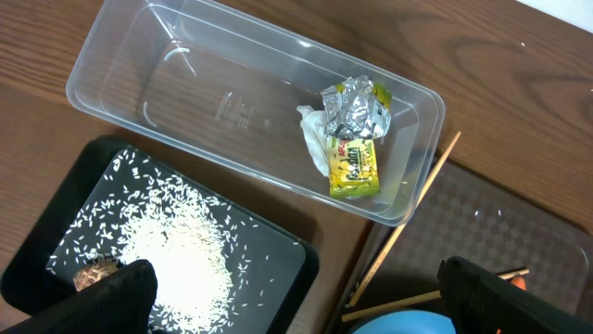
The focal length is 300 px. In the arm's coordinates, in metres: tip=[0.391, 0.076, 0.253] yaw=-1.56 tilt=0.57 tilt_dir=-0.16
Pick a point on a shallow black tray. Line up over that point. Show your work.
Shallow black tray: at (33, 289)
Going straight down, the gripper lands at: (273, 220)
Error right in the picture ≈ -0.249 m
Error up in the picture ≈ -0.073 m
Picture right, in the arm's axes = (cos(yaw), sin(yaw)) = (cos(-1.56), sin(-1.56)) = (0.011, -1.000)
Picture up, in the arm's axes = (-sin(yaw), cos(yaw)) = (1.000, 0.011)
Move = error right × picture right + error up × picture up = -0.249 × (0.011, -1.000) + (-0.073) × (1.000, 0.011) = (-0.076, 0.248) m
Goal = tip + move = (0.391, 0.076) + (-0.076, 0.248) = (0.315, 0.324) m
Distance to move = √((-0.076)² + 0.248²) = 0.259 m
Already lined up (within 0.02 m)? 0.259 ≥ 0.02, so no
